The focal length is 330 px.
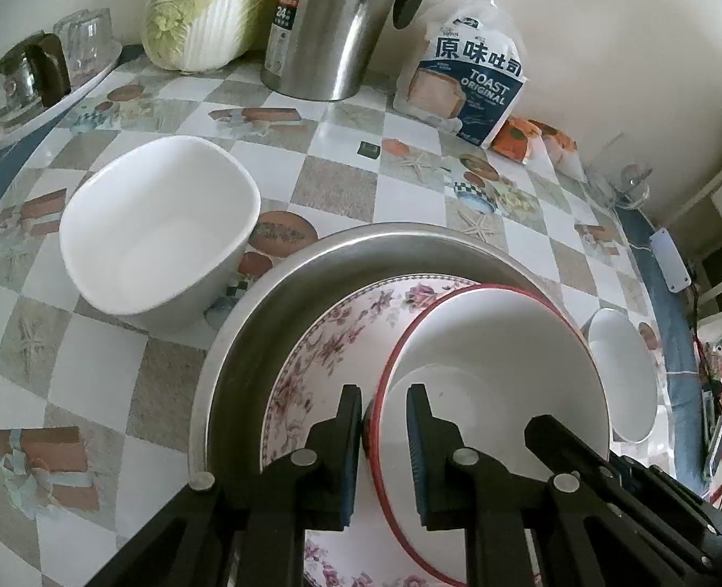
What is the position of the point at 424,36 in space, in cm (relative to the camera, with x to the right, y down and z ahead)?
(6.0, -27.0, 26.6)

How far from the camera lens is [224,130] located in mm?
262

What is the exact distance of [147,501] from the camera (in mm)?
124

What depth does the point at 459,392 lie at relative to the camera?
0.496 feet

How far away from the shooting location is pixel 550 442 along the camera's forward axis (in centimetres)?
11.7

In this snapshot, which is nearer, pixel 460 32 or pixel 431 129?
pixel 460 32

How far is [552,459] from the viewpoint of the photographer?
0.11 meters

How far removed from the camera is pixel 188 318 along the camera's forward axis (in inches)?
6.71

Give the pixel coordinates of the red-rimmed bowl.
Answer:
(497, 371)

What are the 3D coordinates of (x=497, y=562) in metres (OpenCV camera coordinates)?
(0.024, 0.050, 0.042)

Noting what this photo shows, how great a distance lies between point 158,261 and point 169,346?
59mm

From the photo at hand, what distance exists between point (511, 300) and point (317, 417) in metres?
0.10

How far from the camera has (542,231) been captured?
1.050ft

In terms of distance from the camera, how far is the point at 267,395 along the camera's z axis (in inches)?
4.89

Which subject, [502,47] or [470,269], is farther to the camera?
[502,47]

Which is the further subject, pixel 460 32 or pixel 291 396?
pixel 460 32

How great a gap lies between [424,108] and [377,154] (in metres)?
0.11

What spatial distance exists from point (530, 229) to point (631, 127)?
361mm
